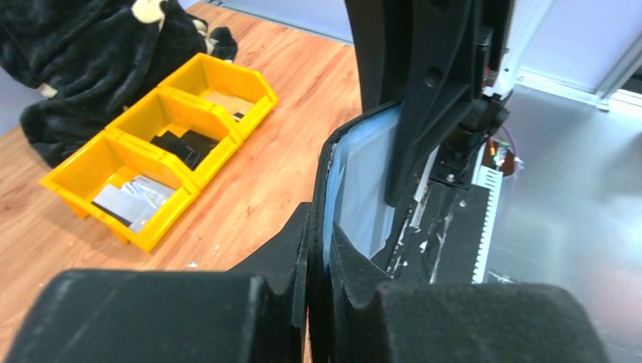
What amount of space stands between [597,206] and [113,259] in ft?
2.544

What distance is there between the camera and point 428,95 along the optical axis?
162 millimetres

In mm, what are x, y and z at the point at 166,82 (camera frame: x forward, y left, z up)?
(619, 278, 178)

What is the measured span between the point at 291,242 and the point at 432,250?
459mm

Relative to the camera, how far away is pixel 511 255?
1.714 feet

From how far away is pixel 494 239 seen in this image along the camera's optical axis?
21.18 inches

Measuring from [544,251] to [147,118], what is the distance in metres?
0.689

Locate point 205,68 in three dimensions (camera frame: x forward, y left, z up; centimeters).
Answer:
(68.5, 23.0, 22.5)

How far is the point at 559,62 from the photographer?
2.465 feet

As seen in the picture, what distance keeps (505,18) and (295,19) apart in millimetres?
897

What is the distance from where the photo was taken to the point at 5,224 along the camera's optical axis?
528 millimetres

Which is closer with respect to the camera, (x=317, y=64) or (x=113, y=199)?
(x=113, y=199)

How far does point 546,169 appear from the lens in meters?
0.628

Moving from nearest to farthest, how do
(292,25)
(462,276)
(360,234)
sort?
1. (360,234)
2. (462,276)
3. (292,25)

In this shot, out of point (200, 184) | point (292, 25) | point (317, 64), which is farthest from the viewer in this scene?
point (292, 25)

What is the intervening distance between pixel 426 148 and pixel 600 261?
19.82 inches

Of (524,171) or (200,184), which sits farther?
(524,171)

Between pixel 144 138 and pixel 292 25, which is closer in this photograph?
pixel 144 138

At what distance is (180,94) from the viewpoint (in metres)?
0.600

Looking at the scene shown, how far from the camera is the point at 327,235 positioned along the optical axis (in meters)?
0.112

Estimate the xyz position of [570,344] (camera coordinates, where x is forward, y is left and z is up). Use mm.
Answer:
(31, -22, -15)

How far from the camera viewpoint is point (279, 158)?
624 millimetres

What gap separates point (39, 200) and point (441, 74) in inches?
25.78
